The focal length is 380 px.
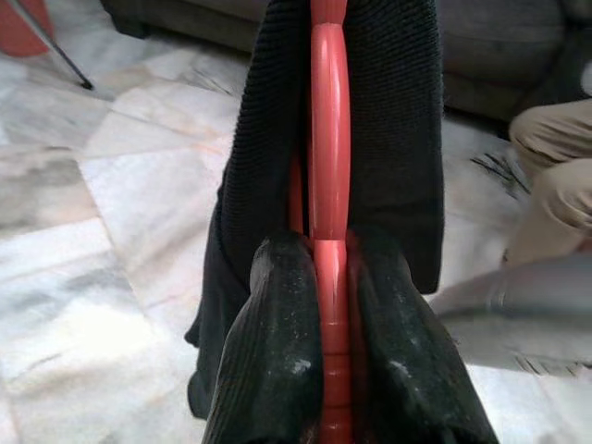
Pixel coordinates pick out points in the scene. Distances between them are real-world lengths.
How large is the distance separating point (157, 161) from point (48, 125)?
345 millimetres

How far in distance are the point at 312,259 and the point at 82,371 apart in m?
0.821

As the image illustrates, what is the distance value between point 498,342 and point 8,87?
1454 mm

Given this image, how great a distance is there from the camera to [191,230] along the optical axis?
3.121 feet

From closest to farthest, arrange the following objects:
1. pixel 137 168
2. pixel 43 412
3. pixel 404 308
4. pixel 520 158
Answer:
pixel 404 308 → pixel 43 412 → pixel 520 158 → pixel 137 168

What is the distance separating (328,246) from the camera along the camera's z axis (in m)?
0.084

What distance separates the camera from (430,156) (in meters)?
0.109

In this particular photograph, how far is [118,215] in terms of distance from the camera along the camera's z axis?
3.074 feet

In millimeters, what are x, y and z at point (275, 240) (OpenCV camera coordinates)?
(-6, 4, 84)

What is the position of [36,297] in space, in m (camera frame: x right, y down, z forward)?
(-0.561, 0.160, 0.789)

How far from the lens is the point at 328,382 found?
0.071 meters

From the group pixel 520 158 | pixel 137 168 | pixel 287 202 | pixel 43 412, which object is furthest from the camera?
pixel 137 168

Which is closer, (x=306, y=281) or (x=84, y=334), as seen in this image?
(x=306, y=281)

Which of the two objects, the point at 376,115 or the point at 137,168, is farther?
the point at 137,168

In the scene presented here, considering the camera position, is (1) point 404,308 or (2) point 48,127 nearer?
(1) point 404,308

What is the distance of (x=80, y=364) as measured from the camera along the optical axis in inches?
28.77

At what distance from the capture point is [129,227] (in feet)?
3.029

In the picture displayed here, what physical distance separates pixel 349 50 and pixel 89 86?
1.358 meters

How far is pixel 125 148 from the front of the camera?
1070mm

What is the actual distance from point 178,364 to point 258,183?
30.28 inches

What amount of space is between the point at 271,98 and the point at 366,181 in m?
0.039

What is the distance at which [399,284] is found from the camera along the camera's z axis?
6.8 centimetres

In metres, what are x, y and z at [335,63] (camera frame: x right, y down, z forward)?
(0.008, -0.035, 0.081)
